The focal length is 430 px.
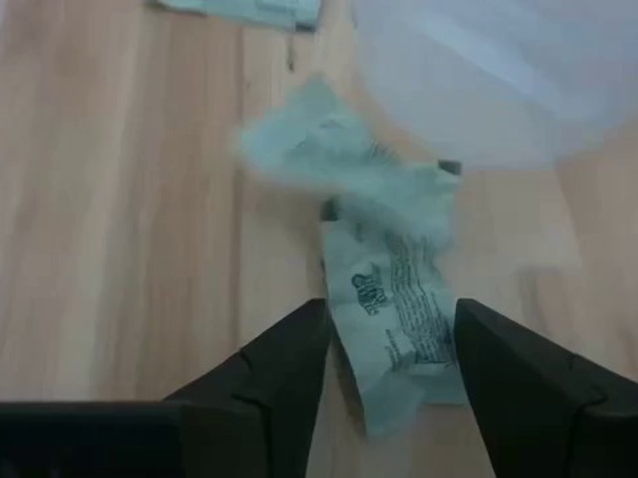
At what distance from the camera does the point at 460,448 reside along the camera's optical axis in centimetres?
10.4

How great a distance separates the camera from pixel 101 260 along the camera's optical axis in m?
0.12

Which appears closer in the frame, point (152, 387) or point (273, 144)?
point (152, 387)

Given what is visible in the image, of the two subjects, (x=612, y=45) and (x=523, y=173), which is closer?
(x=523, y=173)

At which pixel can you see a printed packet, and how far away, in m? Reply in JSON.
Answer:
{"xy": [398, 325], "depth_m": 0.109}

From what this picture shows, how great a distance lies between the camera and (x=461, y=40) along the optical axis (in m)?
0.15

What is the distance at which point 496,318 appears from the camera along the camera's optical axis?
0.09 m

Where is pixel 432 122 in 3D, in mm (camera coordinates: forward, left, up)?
(140, -37, 38)

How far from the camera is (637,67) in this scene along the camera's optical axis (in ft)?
0.50

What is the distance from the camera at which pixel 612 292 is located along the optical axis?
0.390ft

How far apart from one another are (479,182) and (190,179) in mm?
87

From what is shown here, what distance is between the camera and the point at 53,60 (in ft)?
0.48

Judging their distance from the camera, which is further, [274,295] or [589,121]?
[589,121]

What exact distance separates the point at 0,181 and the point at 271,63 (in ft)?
0.29

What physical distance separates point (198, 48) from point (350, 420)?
0.13 metres

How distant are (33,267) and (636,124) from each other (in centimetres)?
19.4

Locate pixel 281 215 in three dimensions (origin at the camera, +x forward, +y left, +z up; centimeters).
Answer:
(12.8, 1.1, 0.7)

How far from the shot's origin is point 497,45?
6.04 inches
